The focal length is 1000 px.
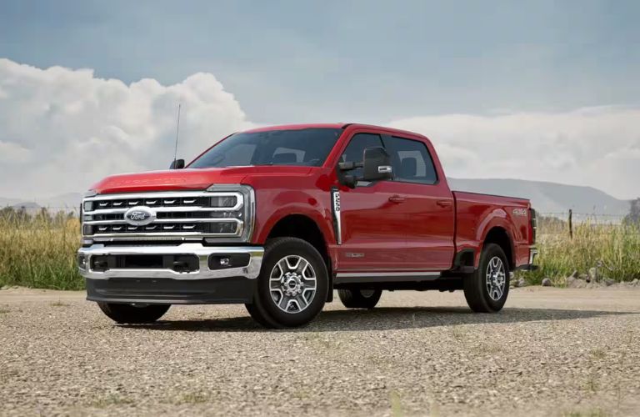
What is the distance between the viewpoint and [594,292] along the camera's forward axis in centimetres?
2088

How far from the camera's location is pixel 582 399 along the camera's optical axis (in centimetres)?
620

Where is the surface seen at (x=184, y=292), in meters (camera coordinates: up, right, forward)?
(-0.80, -1.30, 9.56)

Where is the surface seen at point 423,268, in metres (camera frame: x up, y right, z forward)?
(-0.70, 1.22, 11.73)

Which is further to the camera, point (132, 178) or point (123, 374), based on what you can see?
point (132, 178)

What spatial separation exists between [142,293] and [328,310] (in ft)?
14.7

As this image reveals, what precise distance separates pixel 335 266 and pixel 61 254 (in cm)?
1162

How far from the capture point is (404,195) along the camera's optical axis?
11.3m

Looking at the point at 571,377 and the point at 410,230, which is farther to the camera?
the point at 410,230

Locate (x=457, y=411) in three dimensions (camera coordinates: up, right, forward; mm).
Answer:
(-1167, 793, 5750)

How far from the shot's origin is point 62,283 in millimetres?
19391

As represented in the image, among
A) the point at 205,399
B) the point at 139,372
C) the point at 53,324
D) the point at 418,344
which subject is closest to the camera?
the point at 205,399

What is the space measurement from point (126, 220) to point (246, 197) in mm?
1368

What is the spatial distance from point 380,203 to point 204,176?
220 centimetres

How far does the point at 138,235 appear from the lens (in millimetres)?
9930

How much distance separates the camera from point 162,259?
9656 millimetres

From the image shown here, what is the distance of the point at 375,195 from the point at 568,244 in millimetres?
14749

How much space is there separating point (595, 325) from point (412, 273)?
212 centimetres

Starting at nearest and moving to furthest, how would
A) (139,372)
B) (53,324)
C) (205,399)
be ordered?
1. (205,399)
2. (139,372)
3. (53,324)

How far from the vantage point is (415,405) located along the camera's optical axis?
5895 mm

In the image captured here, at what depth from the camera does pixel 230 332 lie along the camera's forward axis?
9914 mm

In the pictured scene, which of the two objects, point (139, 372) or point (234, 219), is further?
point (234, 219)

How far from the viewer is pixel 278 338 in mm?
9094
